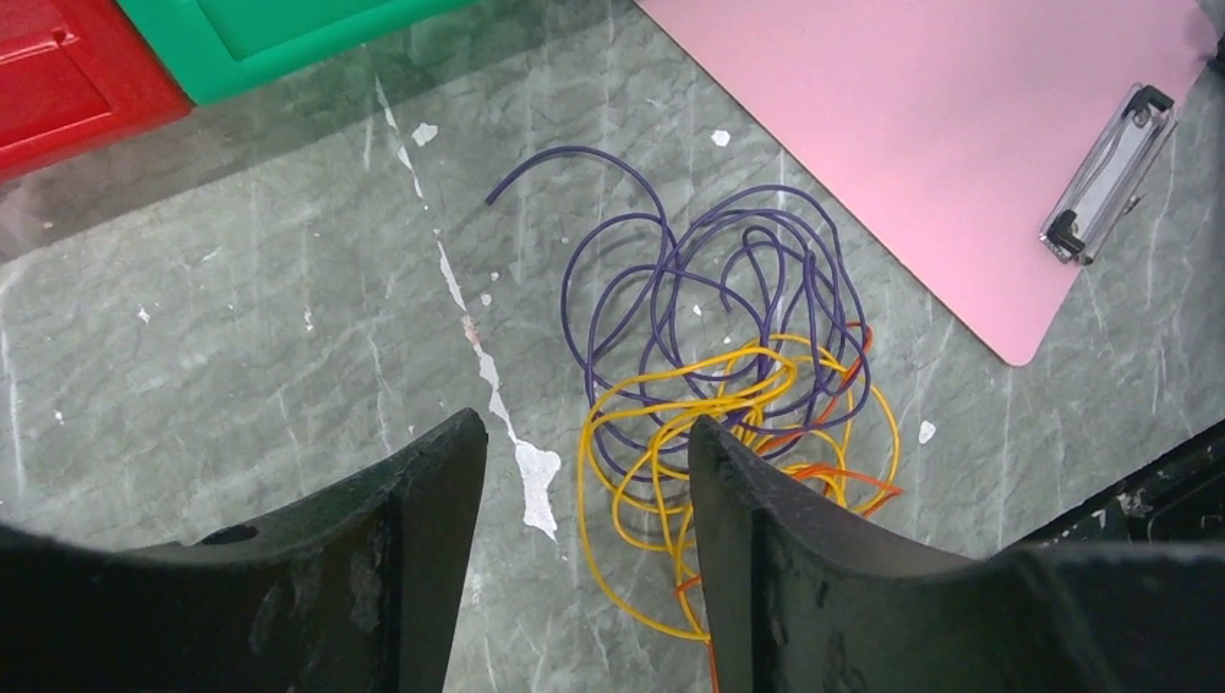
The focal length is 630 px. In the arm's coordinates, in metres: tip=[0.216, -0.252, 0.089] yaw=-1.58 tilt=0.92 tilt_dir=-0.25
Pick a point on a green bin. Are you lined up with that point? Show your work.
Green bin: pixel (231, 44)
Where the gripper would land, going straight down: (525, 396)
Error right in the picture ≈ -0.086 m
Error up in the picture ≈ 0.096 m
Picture right, in the arm's axes = (cos(yaw), sin(yaw)) = (cos(-1.58), sin(-1.58)) = (-0.009, -1.000)
Picture up, in the arm's axes = (-sin(yaw), cos(yaw)) = (1.000, -0.009)
Move = error right · picture right + error up · picture up = -0.086 · (-0.009, -1.000) + 0.096 · (1.000, -0.009) = (0.097, 0.085) m
Target = tip + move = (0.216, -0.252) + (0.097, 0.085) = (0.313, -0.167) m
Distance to move = √(0.097² + 0.085²) = 0.129 m
Lined up (within 0.02 m)? 0.129 ≥ 0.02, so no
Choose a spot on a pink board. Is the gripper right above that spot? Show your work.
Pink board: pixel (938, 101)
Where the gripper would land, going straight down: (525, 396)
Error right in the picture ≈ 0.180 m
Error up in the picture ≈ 0.130 m
Picture right, in the arm's axes = (cos(yaw), sin(yaw)) = (cos(-1.58), sin(-1.58)) = (-0.009, -1.000)
Picture up, in the arm's axes = (-sin(yaw), cos(yaw)) = (1.000, -0.009)
Move = error right · picture right + error up · picture up = 0.180 · (-0.009, -1.000) + 0.130 · (1.000, -0.009) = (0.128, -0.181) m
Target = tip + move = (0.216, -0.252) + (0.128, -0.181) = (0.344, -0.433) m
Distance to move = √(0.128² + (-0.181)²) = 0.222 m
Lined up (within 0.02 m)? 0.222 ≥ 0.02, so no
